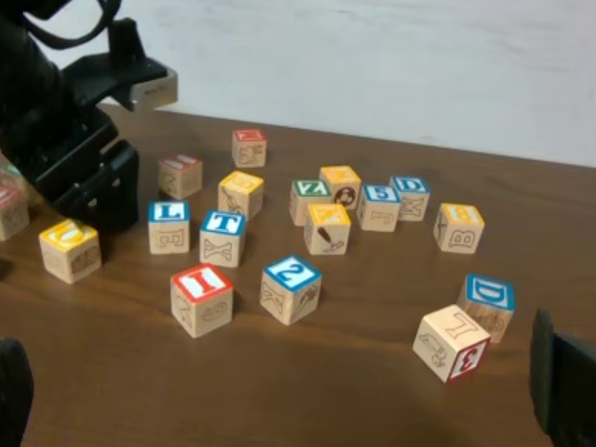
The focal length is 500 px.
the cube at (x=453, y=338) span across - 1.8 in
